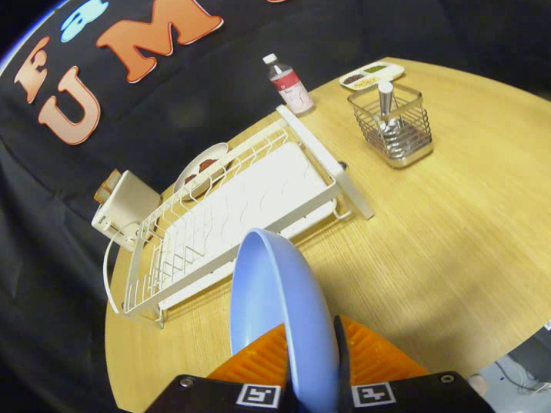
Q1. Give a pixel on a red label, and its distance along the optical axis in cm.
A1. (288, 83), 49.6 cm

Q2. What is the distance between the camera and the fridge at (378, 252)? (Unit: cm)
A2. Not in the image.

Q3. At which pixel can you see the wooden table, and how far away, in cm?
A3. (477, 238), 18.2 cm

